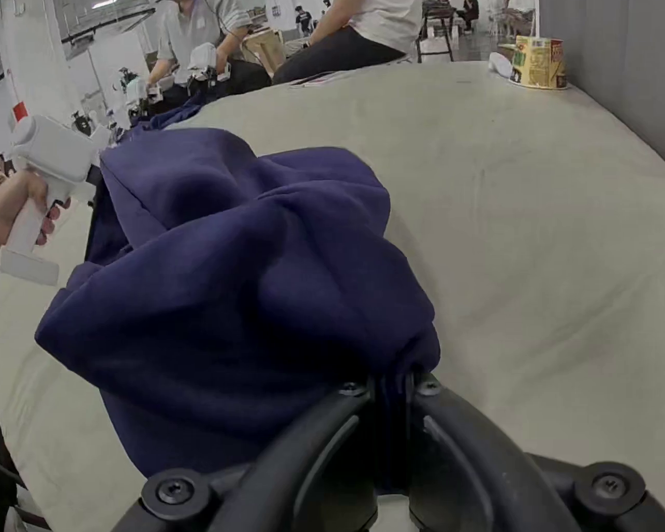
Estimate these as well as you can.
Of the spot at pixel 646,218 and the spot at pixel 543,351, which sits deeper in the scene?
The spot at pixel 646,218
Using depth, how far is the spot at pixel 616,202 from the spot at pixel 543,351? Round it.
18 cm
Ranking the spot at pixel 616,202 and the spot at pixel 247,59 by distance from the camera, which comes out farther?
The spot at pixel 247,59
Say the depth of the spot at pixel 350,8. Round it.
75 cm
